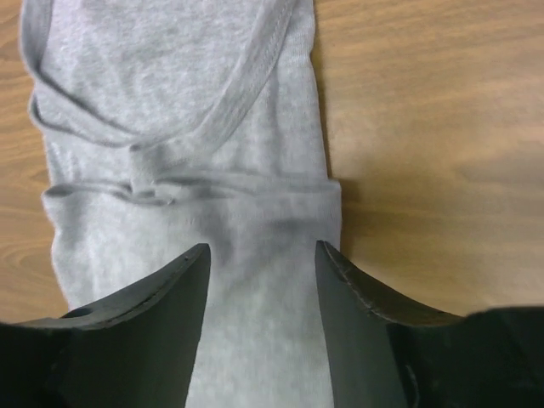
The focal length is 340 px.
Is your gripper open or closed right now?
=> Open
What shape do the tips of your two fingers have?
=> Tapered, angled wedges
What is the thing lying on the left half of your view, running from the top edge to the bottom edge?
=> A folded grey cloth
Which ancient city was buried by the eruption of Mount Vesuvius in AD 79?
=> Pompeii
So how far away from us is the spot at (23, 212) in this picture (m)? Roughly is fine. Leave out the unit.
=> 0.28
